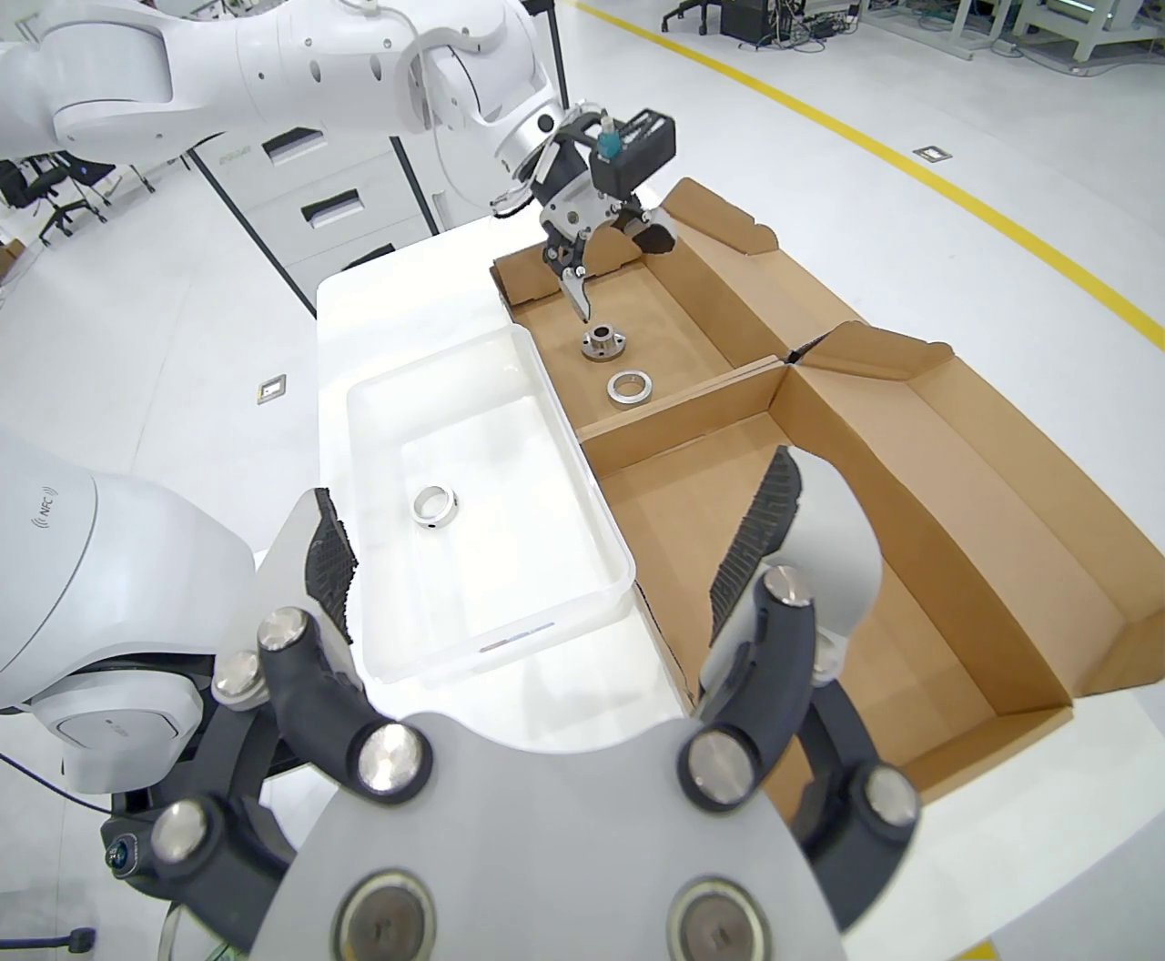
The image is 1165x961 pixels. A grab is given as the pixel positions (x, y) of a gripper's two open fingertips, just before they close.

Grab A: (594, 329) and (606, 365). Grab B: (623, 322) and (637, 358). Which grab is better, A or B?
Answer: A

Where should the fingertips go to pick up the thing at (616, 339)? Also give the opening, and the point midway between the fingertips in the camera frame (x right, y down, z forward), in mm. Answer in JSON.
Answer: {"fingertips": [[572, 347], [634, 340]], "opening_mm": 77, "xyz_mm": [49, -147, 539]}

